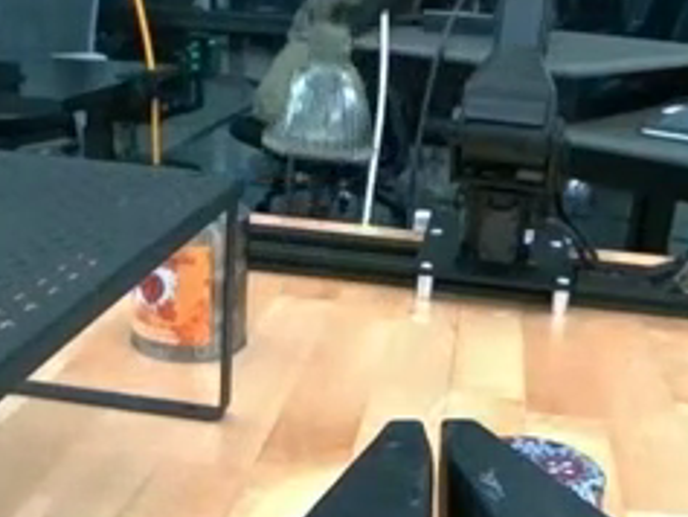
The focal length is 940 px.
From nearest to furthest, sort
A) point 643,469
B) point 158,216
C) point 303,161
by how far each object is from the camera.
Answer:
point 158,216 → point 643,469 → point 303,161

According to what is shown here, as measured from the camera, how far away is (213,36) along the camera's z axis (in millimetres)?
3293

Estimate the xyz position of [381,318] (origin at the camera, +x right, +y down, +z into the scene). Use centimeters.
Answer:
(2.7, 4.5, 69.9)

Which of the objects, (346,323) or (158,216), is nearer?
(158,216)

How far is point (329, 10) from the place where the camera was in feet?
1.802

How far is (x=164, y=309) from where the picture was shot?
0.591m

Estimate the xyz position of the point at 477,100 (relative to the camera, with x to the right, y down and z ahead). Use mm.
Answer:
(101, -119, 719)

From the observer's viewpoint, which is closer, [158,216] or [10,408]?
[158,216]

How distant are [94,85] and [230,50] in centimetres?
106.3

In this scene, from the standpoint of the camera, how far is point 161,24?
10.797 ft

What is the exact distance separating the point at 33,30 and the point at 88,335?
252.9cm

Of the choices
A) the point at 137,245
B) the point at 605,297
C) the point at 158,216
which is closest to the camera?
the point at 137,245

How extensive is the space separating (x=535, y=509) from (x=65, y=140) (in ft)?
7.391

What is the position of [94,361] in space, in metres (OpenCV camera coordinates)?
(-0.158, 0.065, 0.591)

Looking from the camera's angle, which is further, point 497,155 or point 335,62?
point 497,155

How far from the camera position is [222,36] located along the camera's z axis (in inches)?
129.59

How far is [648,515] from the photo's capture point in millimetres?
457

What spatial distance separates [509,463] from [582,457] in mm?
351

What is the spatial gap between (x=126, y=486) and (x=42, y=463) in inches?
1.87

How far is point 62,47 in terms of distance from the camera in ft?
9.442

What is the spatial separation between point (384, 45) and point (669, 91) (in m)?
0.471

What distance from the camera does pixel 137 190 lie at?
44.9 centimetres

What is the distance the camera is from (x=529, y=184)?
0.738 metres
